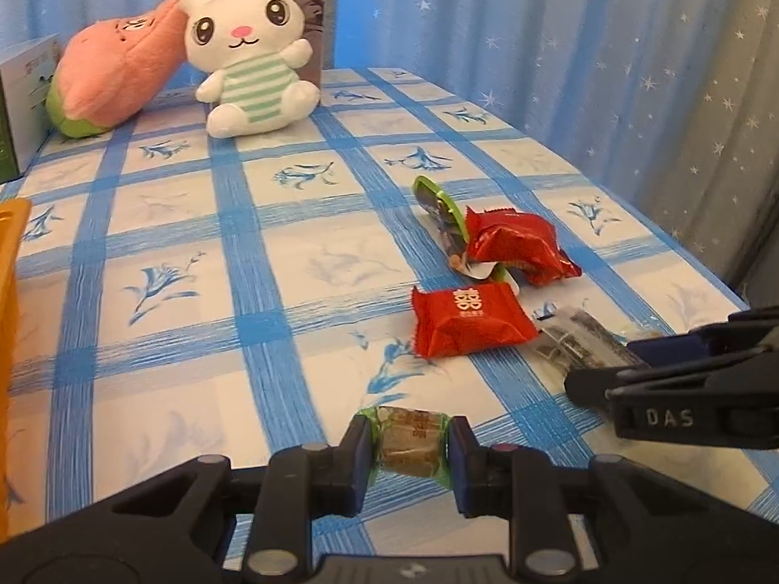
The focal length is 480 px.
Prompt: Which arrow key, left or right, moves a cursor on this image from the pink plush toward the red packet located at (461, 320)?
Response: right

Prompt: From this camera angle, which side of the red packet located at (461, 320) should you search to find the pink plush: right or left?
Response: left

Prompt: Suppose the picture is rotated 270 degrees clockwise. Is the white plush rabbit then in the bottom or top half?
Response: bottom

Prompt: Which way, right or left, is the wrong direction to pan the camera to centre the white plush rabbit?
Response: right

